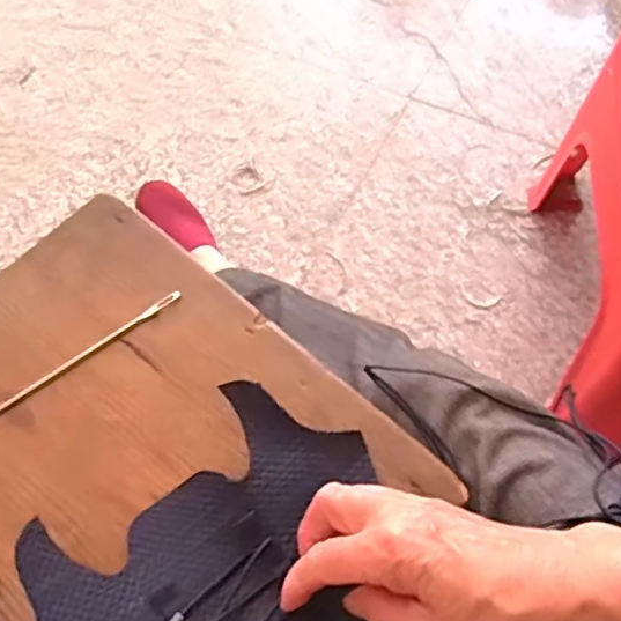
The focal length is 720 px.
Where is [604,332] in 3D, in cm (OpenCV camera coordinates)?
(26.2, 2.0, 63.6)

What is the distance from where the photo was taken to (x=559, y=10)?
116.4 centimetres

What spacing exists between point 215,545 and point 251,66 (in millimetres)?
893

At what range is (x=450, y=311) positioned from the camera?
92.5 centimetres

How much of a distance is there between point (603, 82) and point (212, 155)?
558mm

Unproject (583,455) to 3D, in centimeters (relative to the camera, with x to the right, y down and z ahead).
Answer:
(19.5, 10.3, 51.3)

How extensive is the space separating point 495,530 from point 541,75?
922 mm

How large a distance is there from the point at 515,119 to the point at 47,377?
0.818m

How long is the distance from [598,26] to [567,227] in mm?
401

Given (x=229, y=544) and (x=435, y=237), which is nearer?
(x=229, y=544)

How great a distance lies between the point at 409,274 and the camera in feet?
3.120

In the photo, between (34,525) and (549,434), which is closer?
(34,525)

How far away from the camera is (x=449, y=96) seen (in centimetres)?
108.0

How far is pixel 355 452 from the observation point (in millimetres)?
429

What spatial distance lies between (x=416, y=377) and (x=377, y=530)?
7.69 inches

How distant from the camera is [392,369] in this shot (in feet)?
1.757

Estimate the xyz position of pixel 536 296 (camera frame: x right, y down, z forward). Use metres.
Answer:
(0.291, -0.018, 0.922)

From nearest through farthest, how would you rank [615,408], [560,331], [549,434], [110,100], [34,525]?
[34,525] < [549,434] < [615,408] < [560,331] < [110,100]

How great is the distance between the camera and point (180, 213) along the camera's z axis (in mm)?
910

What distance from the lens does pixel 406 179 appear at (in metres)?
1.017

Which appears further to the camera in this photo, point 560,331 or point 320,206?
point 320,206

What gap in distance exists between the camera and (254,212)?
1.010 meters

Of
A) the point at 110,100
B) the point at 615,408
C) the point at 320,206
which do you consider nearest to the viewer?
the point at 615,408
